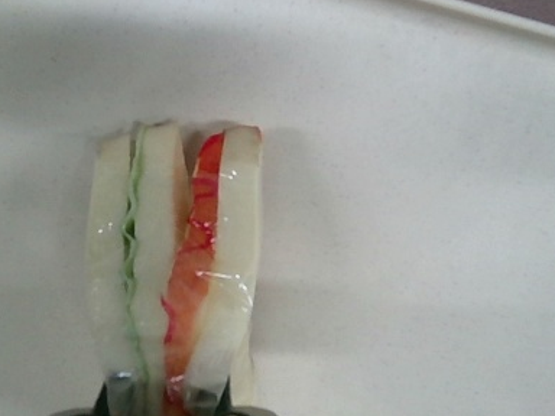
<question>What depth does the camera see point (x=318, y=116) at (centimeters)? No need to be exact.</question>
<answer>18 centimeters</answer>
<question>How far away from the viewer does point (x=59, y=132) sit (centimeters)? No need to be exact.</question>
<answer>18 centimeters</answer>
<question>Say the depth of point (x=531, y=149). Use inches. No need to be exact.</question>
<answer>8 inches</answer>
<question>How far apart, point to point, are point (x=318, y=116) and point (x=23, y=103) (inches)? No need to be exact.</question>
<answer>4 inches</answer>
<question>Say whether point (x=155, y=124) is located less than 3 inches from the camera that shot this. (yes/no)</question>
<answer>no</answer>
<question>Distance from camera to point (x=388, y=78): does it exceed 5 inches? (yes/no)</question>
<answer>yes</answer>
